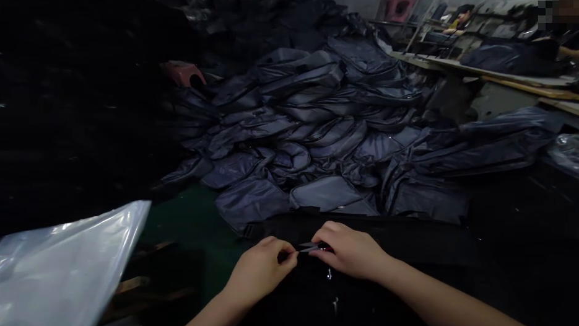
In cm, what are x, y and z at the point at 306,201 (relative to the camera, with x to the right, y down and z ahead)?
(7.9, 23.8, 87.1)

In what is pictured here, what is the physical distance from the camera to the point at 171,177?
1.132 meters

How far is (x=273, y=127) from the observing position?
1.179 metres

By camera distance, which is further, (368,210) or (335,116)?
(335,116)

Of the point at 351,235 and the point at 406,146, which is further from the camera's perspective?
the point at 406,146

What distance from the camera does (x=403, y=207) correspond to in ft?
2.939

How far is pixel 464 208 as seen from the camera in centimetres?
79.5

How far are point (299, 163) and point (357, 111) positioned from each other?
0.585 meters

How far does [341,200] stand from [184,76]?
1919mm

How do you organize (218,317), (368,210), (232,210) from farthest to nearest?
(232,210) → (368,210) → (218,317)

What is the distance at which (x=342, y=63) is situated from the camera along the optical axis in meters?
1.147

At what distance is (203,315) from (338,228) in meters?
0.223

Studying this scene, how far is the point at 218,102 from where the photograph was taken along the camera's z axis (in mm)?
1378

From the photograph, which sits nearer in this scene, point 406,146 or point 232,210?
point 232,210

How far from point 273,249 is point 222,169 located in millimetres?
1042

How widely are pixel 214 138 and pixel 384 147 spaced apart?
1109 mm

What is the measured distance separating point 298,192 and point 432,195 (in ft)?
2.157

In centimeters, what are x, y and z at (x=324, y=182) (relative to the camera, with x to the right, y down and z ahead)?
(17.8, 13.4, 96.6)

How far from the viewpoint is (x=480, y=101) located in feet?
3.284

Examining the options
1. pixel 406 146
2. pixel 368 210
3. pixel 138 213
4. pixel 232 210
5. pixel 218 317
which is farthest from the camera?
pixel 406 146

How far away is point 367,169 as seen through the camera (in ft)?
3.459

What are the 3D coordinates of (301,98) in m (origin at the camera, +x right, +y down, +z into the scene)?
(0.071, -0.458, 1.133)

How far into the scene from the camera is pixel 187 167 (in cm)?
119.5
